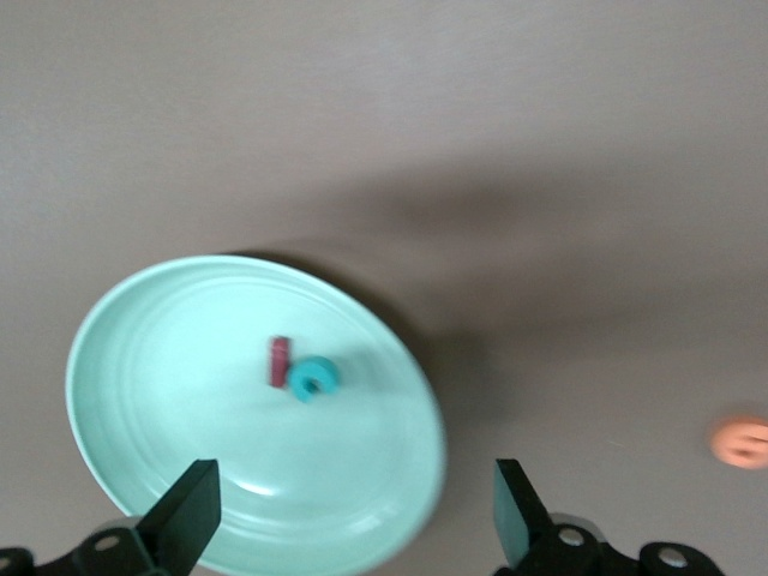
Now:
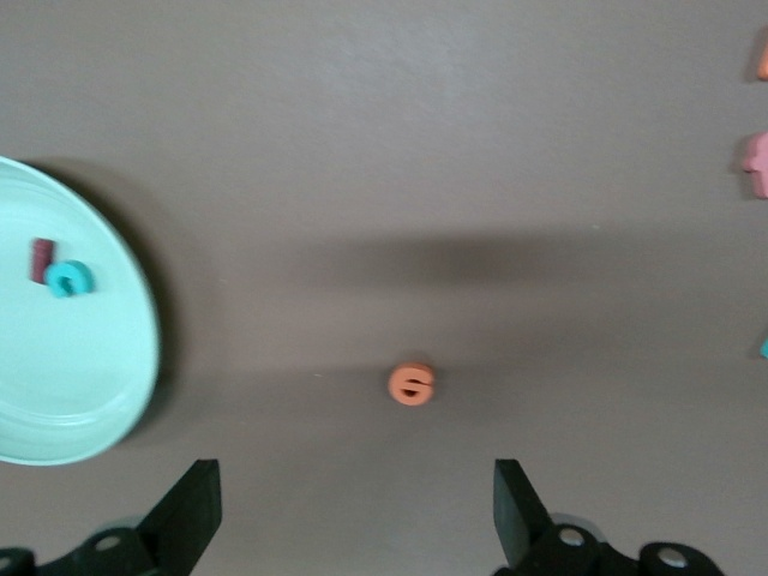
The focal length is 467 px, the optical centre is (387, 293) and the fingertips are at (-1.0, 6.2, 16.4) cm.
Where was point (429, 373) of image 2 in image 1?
out of view
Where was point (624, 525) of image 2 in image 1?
out of view
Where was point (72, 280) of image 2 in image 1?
[318, 379]
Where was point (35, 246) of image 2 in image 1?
[272, 347]
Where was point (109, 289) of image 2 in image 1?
[358, 381]
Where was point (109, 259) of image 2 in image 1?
[354, 346]
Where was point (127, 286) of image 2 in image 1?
[379, 373]
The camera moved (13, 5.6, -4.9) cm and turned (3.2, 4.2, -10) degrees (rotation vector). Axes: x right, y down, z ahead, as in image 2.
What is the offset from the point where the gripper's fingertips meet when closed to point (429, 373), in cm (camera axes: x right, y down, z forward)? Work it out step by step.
Same point in image 1: out of view, so can't triangulate
Depth ≈ 27.8 cm
Right of the camera = (x - centre x) * depth / focal length = (429 - 387) * 27.8 / 467 = 2.5 cm
Down from the camera = (y - centre y) * depth / focal length = (373 - 293) * 27.8 / 467 = 4.8 cm
Offset = (right, down, depth) - fingertips = (2.5, 4.8, 27.8) - (-1.0, 6.2, 16.4) = (3.5, -1.4, 11.4) cm
Between the fingers? no
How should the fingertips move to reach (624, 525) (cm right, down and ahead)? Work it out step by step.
Same point in image 1: out of view, so can't triangulate
Depth ≈ 30.0 cm
Right of the camera ≈ 15.4 cm
Down from the camera ≈ 15.1 cm
Offset = (right, down, depth) - fingertips = (15.4, 15.1, 30.0) - (-1.0, 6.2, 16.4) = (16.4, 8.9, 13.6) cm
Between the fingers? no
